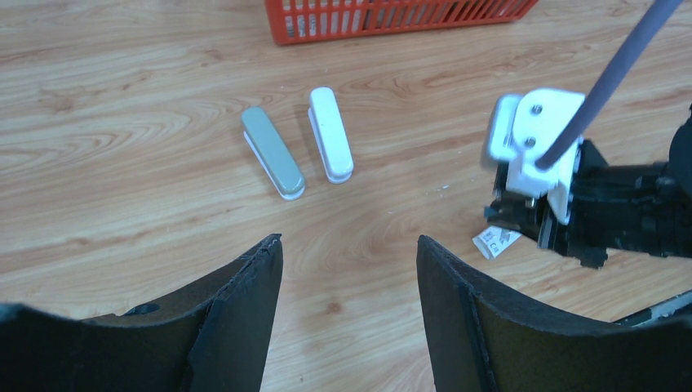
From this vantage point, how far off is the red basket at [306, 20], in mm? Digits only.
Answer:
428
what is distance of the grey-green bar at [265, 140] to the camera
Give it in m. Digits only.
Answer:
0.376
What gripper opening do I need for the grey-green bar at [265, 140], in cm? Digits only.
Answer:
3.1
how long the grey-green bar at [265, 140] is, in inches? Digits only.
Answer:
4.2
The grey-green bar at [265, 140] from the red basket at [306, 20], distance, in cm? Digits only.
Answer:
16.8
